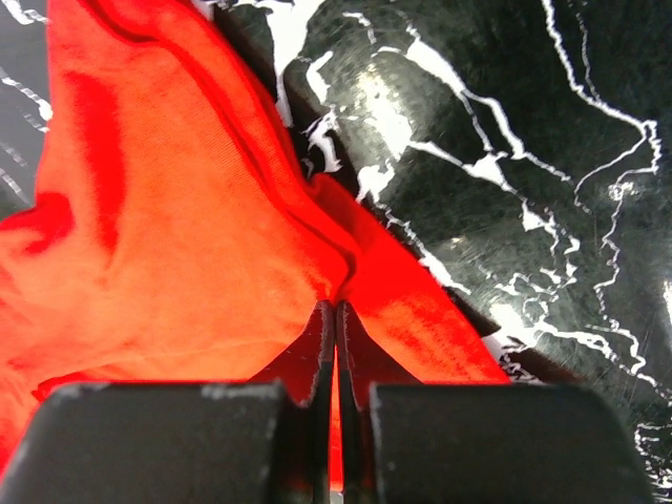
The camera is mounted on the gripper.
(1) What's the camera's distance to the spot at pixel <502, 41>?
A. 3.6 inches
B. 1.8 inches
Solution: A
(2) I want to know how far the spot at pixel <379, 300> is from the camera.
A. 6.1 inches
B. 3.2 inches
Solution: A
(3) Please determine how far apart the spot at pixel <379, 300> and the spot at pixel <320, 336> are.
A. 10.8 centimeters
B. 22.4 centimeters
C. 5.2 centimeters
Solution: C
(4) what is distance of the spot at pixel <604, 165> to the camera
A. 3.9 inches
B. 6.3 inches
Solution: A
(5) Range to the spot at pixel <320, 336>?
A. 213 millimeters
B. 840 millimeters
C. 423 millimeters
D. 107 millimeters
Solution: D
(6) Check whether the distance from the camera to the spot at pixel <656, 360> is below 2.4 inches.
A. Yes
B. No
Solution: B
